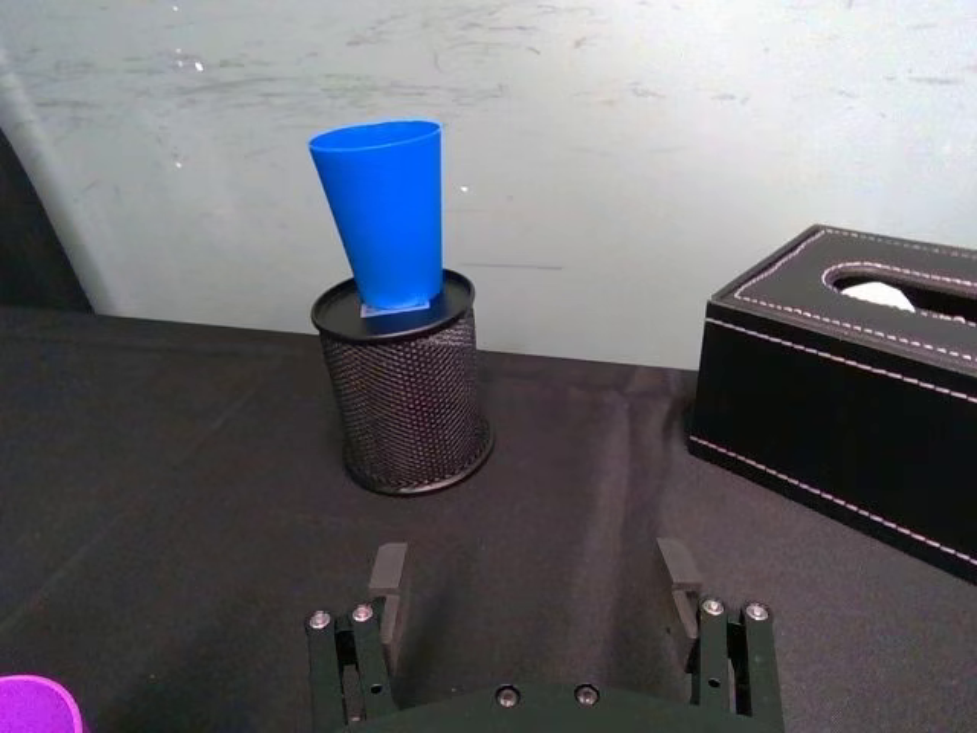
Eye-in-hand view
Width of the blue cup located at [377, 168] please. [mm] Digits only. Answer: 50
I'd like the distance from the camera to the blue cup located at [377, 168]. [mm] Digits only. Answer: 261
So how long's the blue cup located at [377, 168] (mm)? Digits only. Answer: 95
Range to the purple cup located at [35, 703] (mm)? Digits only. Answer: 167
